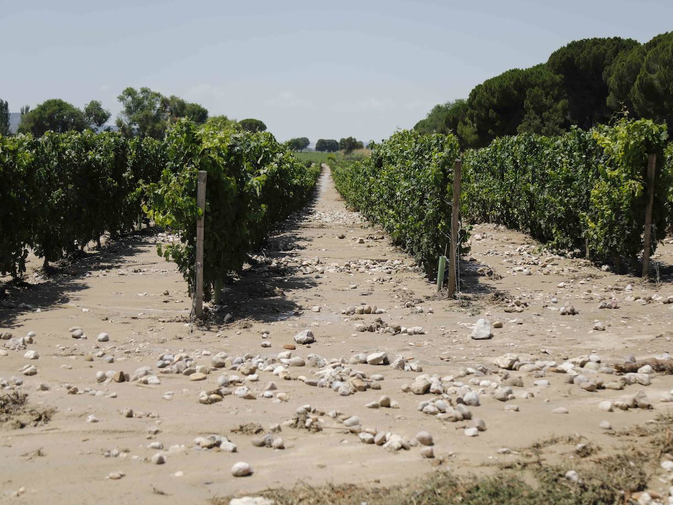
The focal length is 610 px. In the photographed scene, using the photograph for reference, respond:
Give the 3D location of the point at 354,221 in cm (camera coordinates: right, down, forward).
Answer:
(74, -129, 2583)

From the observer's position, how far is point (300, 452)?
439 cm

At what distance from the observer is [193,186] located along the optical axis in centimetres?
863

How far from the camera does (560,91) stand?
4036 centimetres

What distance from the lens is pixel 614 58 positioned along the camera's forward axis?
1460 inches

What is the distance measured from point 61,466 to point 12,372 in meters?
2.57

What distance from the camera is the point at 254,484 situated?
3.92m

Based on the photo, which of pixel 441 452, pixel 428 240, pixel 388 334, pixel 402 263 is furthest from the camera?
pixel 402 263

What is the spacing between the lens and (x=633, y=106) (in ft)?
102

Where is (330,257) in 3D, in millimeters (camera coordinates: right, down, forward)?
(-136, 115, 15047)

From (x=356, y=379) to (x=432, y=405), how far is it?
0.96m

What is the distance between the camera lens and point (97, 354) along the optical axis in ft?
22.7

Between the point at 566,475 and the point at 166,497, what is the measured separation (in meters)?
2.52

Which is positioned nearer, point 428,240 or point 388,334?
point 388,334

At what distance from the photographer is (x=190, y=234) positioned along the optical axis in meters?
8.89

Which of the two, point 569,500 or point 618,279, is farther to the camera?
point 618,279

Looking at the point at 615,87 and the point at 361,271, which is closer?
the point at 361,271

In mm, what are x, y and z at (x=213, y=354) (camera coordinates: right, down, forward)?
(-1405, 1168, 6988)

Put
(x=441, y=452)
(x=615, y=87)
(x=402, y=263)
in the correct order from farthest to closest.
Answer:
(x=615, y=87)
(x=402, y=263)
(x=441, y=452)

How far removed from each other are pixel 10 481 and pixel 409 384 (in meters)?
3.36

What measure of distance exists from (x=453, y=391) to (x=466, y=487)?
185 cm

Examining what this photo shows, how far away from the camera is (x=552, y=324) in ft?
27.1

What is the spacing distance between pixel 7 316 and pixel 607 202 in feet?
34.2
